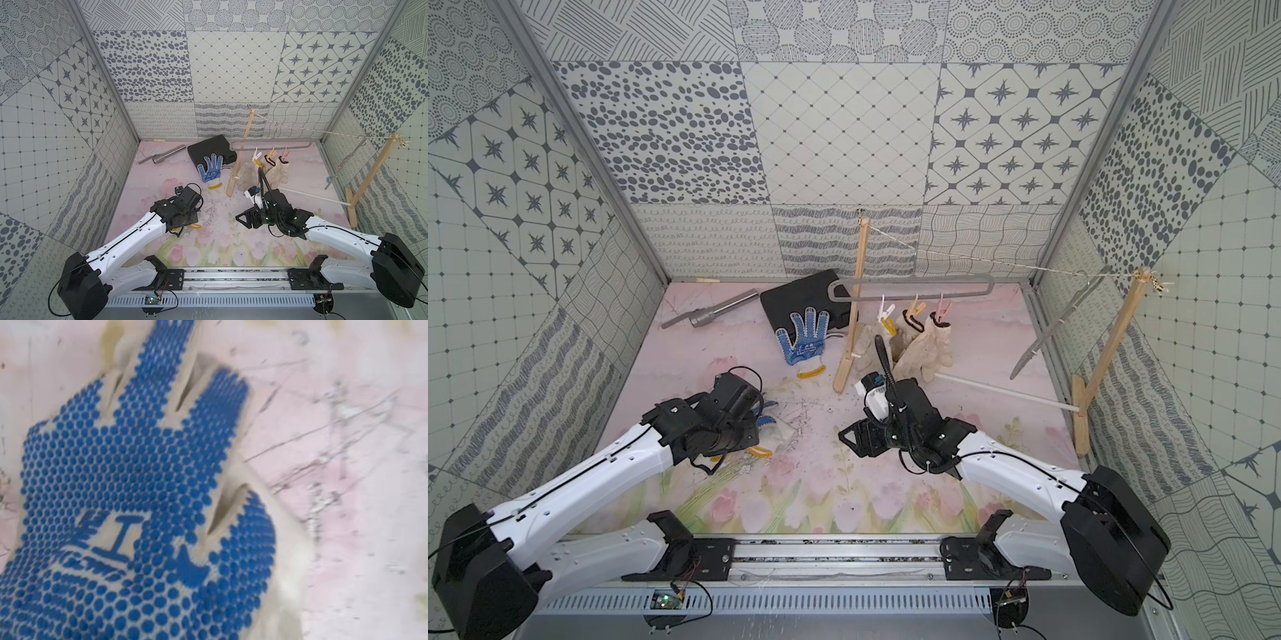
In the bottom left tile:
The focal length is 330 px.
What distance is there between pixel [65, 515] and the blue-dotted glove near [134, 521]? 1.2 inches
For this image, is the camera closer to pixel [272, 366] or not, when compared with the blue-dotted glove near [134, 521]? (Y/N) N
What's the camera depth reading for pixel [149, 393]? 5.4 inches
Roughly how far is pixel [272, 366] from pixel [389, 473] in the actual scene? 3.8 inches
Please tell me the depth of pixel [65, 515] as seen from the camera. 4.5 inches
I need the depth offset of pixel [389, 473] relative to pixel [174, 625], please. 5.4 inches
